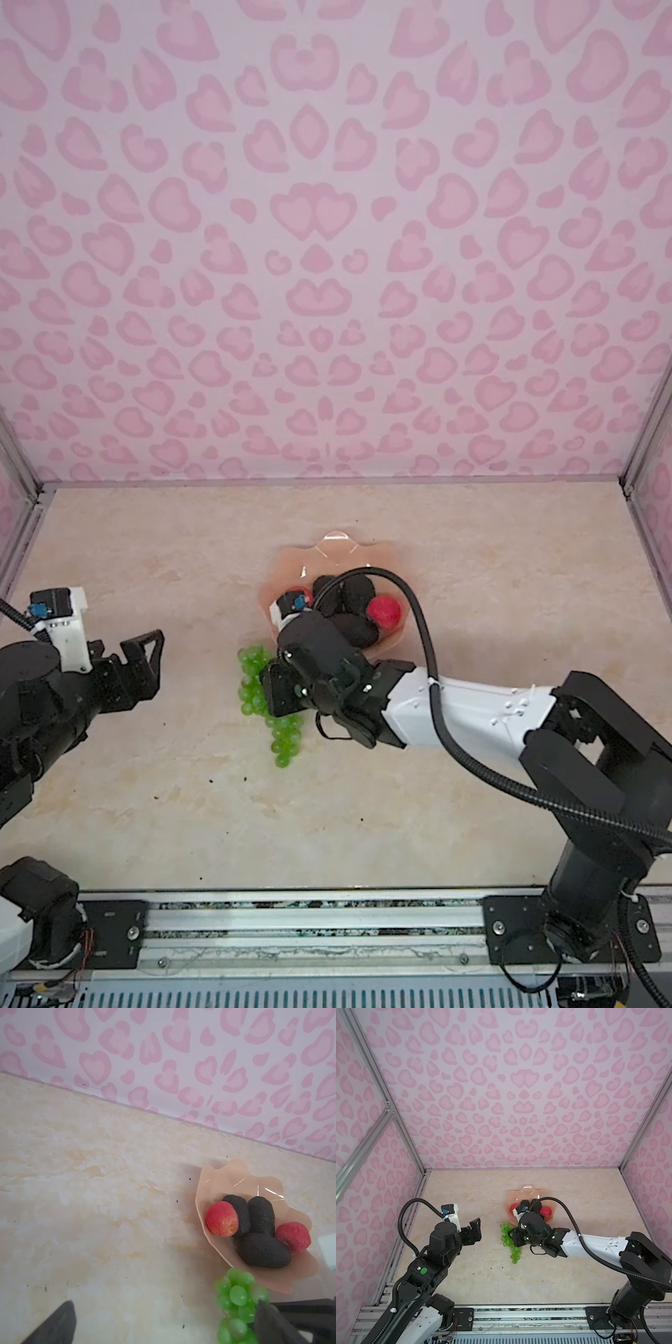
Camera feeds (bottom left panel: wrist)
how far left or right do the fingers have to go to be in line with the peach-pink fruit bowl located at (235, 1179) The lateral offset of the peach-pink fruit bowl located at (235, 1179) from the gripper fingertips is 162 mm to the right.
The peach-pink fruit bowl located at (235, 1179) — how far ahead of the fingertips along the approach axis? The gripper's remaining advance to be level with the peach-pink fruit bowl located at (235, 1179) is 362 mm.
